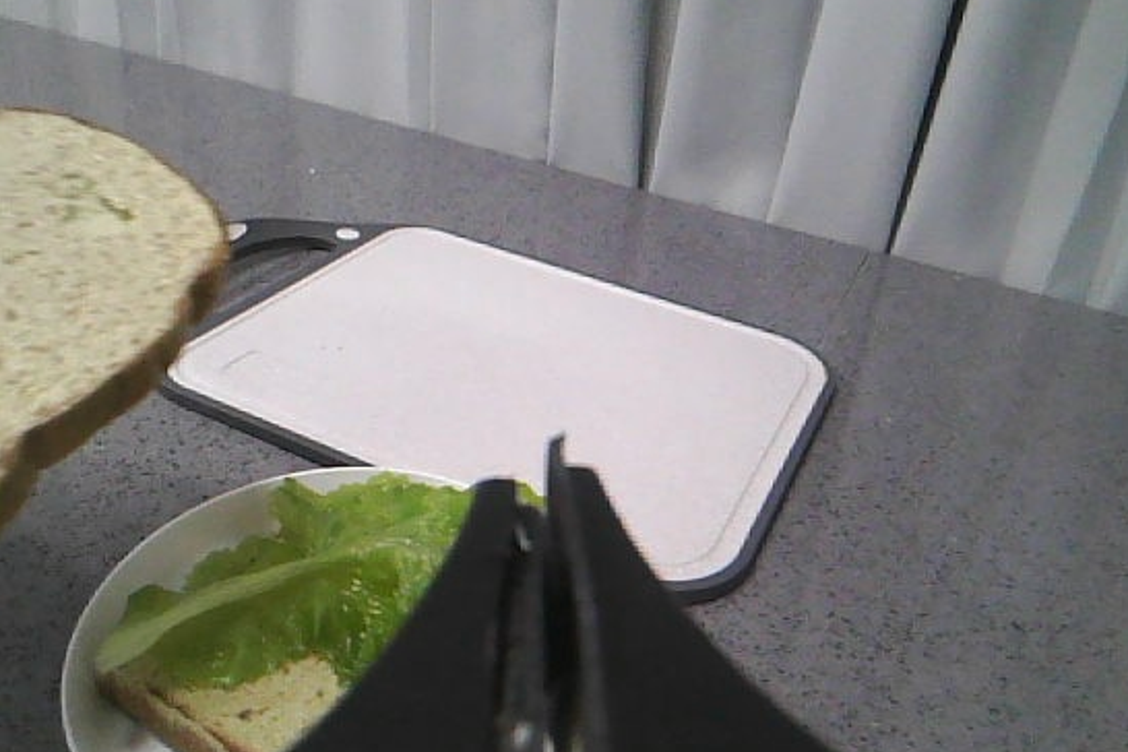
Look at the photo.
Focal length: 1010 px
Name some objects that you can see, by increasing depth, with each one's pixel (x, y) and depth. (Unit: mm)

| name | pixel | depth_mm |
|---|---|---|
| green lettuce leaf | [343, 569] | 354 |
| white cutting board | [426, 350] | 558 |

